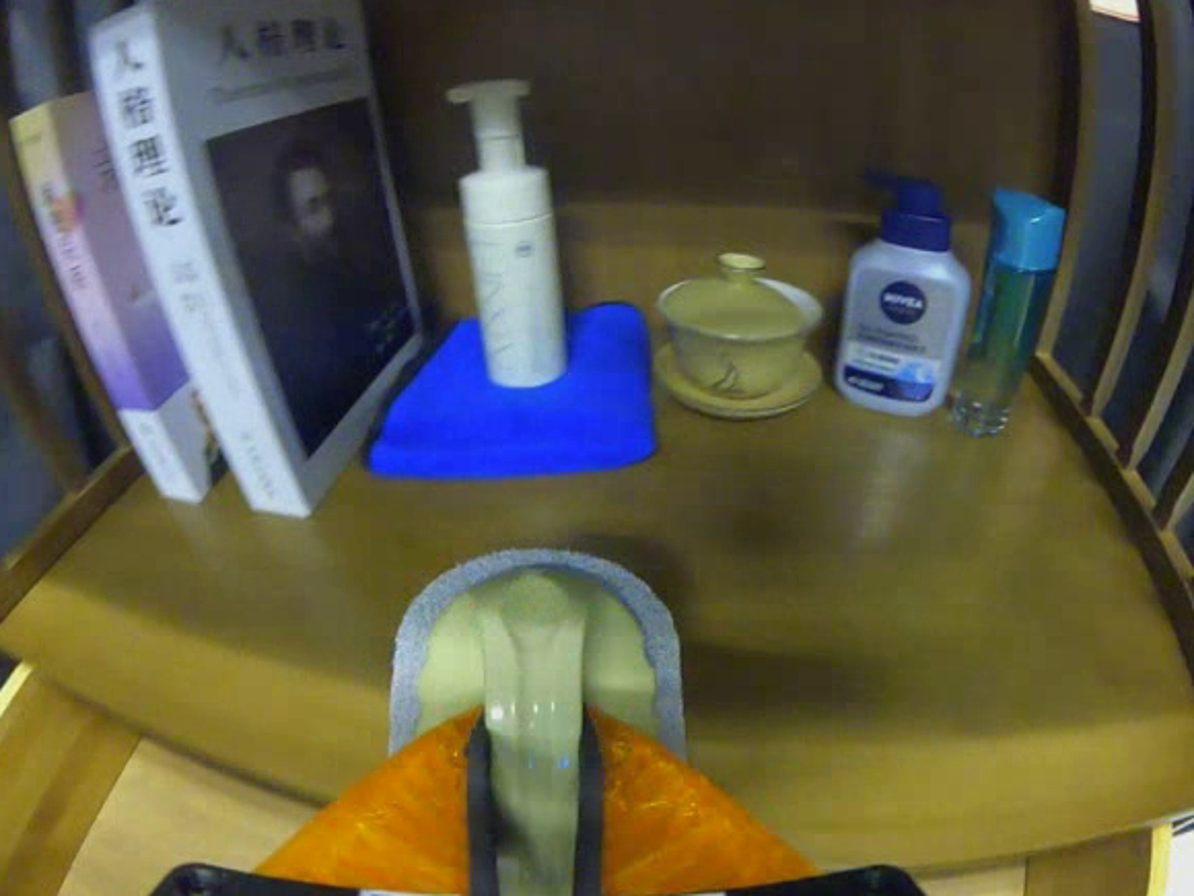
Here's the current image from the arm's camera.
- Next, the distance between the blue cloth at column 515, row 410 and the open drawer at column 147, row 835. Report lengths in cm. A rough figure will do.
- Approx. 33 cm
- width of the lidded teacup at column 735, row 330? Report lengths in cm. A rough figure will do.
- Approx. 7 cm
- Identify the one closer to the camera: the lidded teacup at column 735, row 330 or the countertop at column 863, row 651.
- The countertop
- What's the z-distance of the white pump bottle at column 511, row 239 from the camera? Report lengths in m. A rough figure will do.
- Approx. 0.30 m
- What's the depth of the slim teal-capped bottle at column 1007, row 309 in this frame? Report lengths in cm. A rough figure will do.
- Approx. 25 cm
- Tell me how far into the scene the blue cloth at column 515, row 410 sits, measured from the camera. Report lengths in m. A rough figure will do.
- Approx. 0.32 m
